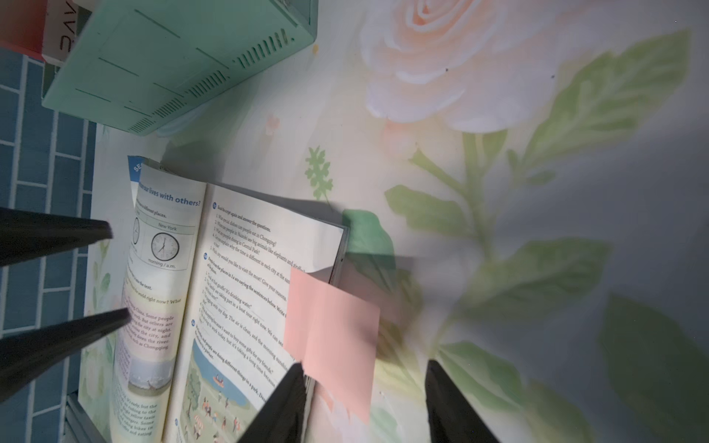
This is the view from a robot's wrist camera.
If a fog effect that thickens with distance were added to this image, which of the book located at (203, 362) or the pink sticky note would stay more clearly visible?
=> the pink sticky note
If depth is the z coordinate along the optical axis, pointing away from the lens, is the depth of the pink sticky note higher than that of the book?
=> no
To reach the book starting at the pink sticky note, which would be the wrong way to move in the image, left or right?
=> right
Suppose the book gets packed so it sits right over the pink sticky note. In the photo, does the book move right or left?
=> right
